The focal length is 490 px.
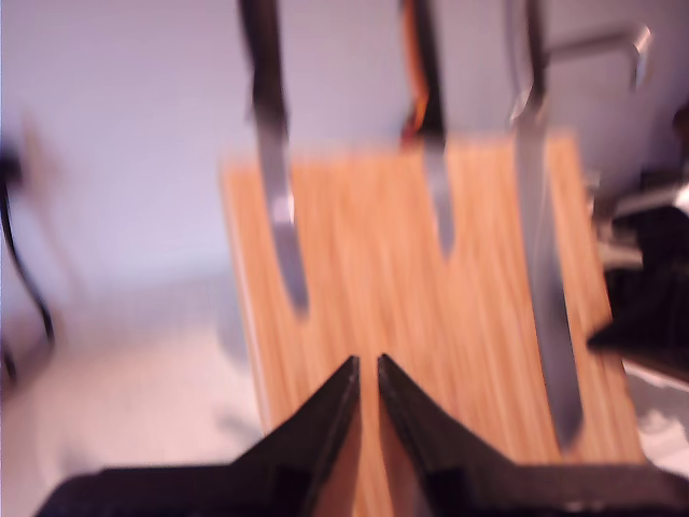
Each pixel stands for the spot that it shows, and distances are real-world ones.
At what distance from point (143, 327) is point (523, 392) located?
0.52 metres

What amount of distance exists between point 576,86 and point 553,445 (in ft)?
3.17

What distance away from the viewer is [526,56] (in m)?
0.37

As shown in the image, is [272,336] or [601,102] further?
[601,102]

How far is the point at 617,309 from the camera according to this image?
39.8 cm

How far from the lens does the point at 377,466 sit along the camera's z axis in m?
0.30

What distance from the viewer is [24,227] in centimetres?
57.9

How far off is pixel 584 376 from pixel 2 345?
2.072 feet

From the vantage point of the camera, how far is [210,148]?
67.3cm

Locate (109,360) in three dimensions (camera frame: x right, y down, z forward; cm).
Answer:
(-32.0, 11.9, 63.2)

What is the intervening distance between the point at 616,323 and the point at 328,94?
54.5 cm

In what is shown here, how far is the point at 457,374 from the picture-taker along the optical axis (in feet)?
1.08

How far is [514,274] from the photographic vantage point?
35.6 centimetres

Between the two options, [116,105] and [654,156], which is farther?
[654,156]

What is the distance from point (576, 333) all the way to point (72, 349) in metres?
0.59

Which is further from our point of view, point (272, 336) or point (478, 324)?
point (478, 324)

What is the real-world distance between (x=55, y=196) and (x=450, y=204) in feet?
1.64

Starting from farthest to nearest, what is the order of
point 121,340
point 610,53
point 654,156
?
point 654,156 > point 610,53 > point 121,340

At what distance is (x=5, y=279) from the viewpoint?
0.58 meters

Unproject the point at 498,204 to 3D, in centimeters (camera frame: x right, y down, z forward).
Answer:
(10.3, -4.7, 35.4)

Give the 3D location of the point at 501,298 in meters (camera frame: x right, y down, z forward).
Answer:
(0.103, 0.022, 0.349)

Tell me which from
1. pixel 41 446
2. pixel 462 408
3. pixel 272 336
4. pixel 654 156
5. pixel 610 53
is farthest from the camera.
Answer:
pixel 654 156

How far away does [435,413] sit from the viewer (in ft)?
0.32
